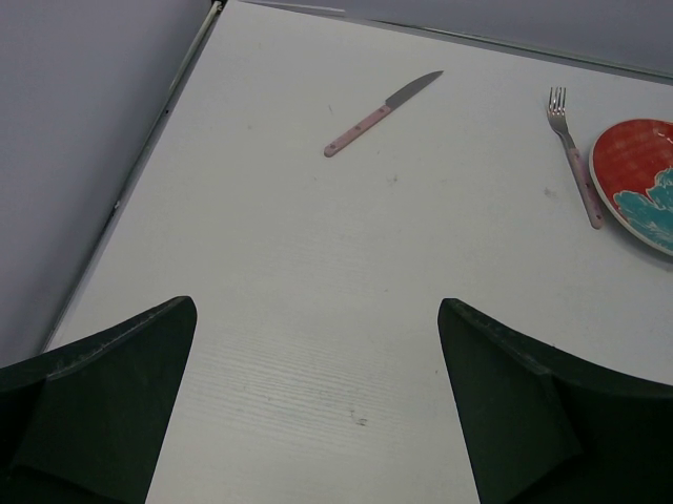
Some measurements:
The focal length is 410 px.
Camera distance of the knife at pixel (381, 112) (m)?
0.532 m from the camera.
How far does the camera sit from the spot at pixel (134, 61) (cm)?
The spot at pixel (134, 61) sits about 47.9 cm away.
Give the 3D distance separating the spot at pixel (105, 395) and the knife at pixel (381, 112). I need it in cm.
50.6 cm or so.
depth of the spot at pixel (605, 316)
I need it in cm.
Roughly 42.4 cm.
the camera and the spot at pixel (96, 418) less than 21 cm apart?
Yep.
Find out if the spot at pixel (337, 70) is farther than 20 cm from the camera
Yep.
